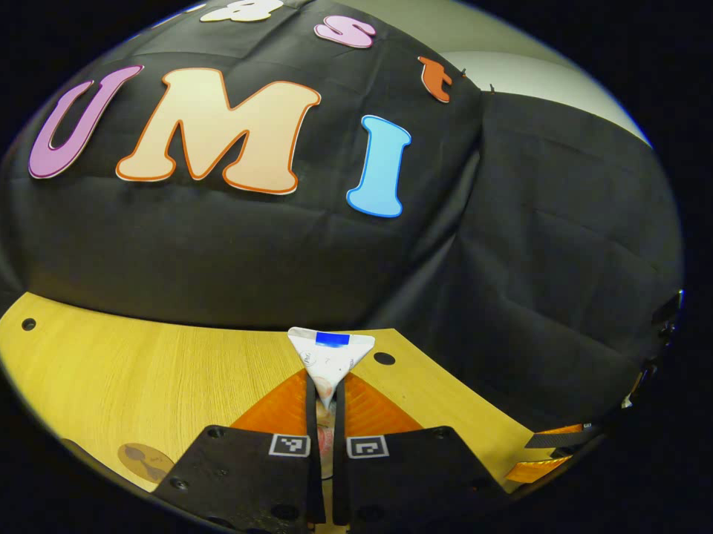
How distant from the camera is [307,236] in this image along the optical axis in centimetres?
48.0

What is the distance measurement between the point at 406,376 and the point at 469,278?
1.317ft

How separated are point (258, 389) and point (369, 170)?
1.770 feet

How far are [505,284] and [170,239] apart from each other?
84.4 centimetres

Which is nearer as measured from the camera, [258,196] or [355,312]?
[258,196]

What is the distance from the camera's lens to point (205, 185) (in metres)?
0.33

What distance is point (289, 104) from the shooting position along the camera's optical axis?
34.5cm

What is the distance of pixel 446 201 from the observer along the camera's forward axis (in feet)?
2.18

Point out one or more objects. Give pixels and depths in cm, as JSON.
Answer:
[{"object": "toothpaste", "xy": [330, 356], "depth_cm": 12.7}]

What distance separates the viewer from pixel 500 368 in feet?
2.12

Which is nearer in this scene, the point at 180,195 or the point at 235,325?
the point at 180,195

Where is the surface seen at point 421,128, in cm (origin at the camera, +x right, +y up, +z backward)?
(18.4, 41.4, -51.4)

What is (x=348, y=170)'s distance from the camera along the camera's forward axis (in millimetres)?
468

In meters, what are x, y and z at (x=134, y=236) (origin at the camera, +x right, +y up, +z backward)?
(-0.400, 0.067, -0.287)

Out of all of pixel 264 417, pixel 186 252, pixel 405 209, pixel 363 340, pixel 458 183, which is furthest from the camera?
pixel 458 183

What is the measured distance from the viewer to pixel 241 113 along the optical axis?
309mm

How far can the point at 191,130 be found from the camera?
0.898ft

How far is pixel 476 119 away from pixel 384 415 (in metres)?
0.95
